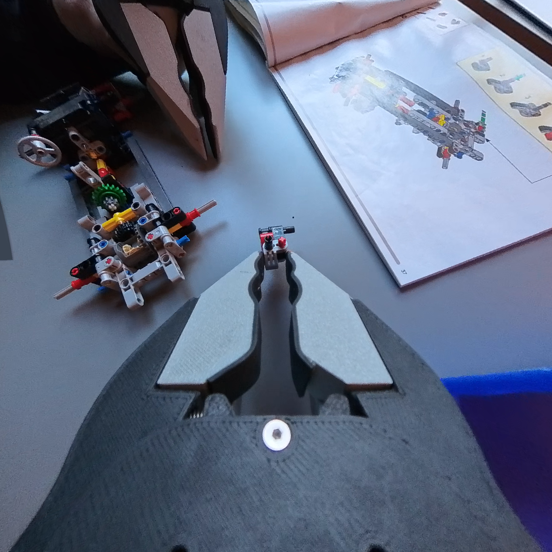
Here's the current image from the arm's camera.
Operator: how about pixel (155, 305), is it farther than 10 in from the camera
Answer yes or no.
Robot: no
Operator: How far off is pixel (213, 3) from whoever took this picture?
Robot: 18.1 cm
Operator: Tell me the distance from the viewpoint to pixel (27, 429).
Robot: 15.3 cm
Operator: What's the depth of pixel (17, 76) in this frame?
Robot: 25.2 cm
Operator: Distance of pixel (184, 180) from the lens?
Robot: 21.0 cm
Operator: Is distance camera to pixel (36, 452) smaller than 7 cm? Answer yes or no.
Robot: no
